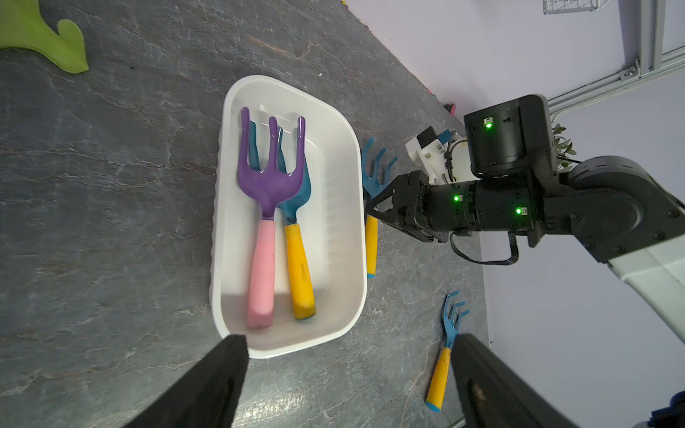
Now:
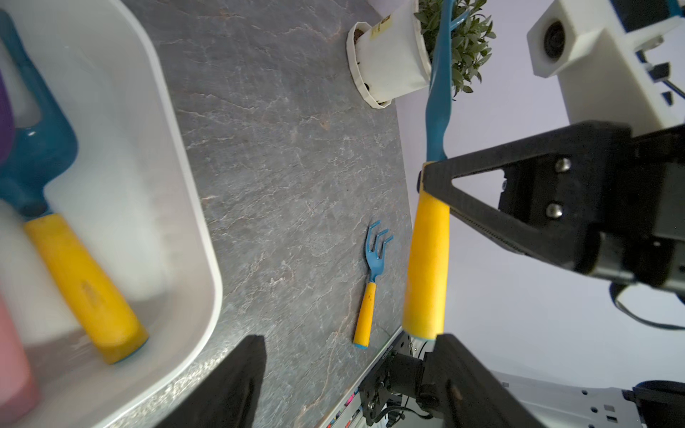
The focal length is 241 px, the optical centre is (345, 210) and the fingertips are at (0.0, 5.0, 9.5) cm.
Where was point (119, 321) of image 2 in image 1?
[309, 293]
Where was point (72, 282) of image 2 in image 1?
[296, 262]
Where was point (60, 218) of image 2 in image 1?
[298, 226]
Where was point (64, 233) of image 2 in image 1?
[298, 234]
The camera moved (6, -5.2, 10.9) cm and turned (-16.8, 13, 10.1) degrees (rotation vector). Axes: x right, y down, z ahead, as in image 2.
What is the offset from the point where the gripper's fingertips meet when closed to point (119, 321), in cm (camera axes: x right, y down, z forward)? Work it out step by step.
In image 1: (309, 293)
Lens distortion: small
With the camera's turn undone = (309, 293) rotated by (16.8, -13, -10.1) degrees = (263, 231)
Disparity in x = 263 - 119 = 144 px
Pixels from centre = 263 - 345 = -82 px
Depth = (focal length * move right - pixels from centre * move ahead) / disparity = (241 * 6 - (-82) * 10.9) / 144 = (1446 - (-893.8)) / 144 = 2339.8 / 144 = 16.2 cm
Right of the camera ~ -15.3 cm
Down from the camera ~ 7.0 cm
From the fingertips = (right, down, depth) - fingertips = (-15.3, 7.0, 16.2) - (0.0, 5.0, 9.5) = (-15.3, 2.0, 6.7) cm
Between the fingers? no
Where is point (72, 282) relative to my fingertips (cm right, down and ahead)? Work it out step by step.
In image 1: (296, 262)
Lens distortion: small
With the camera's turn undone = (296, 262) rotated by (16.8, -13, -10.1) degrees = (242, 205)
Disparity in x = 242 - 72 = 170 px
Pixels from centre = 242 - 345 = -103 px
Depth = (focal length * move right - pixels from centre * move ahead) / disparity = (241 * 6 - (-103) * 10.9) / 170 = (1446 - (-1122.7)) / 170 = 2568.7 / 170 = 15.1 cm
Right of the camera ~ -17.1 cm
Down from the camera ~ 4.2 cm
From the fingertips = (right, down, depth) - fingertips = (-17.1, 4.2, 15.1) - (0.0, 5.0, 9.5) = (-17.1, -0.8, 5.6) cm
Between the fingers? no
